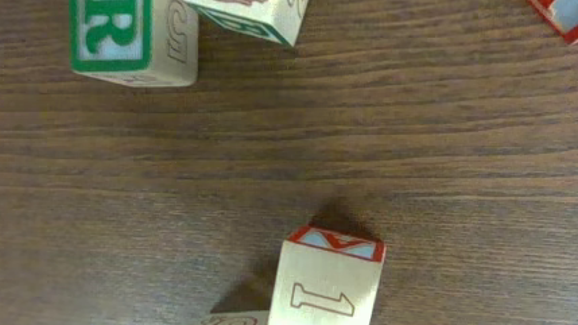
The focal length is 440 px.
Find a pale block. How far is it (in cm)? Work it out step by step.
Position in the image: (134, 23)
Edge pixels: (70, 28), (197, 28)
Size in pixels = 197 - 70 = 127 px
Actual size ≈ 4.1 cm
Distance = focal length × actual size / size in pixels = 440 × 4.1 / 127 = 14.2 cm
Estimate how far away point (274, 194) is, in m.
0.162
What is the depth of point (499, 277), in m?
0.146
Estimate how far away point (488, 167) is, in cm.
14.4
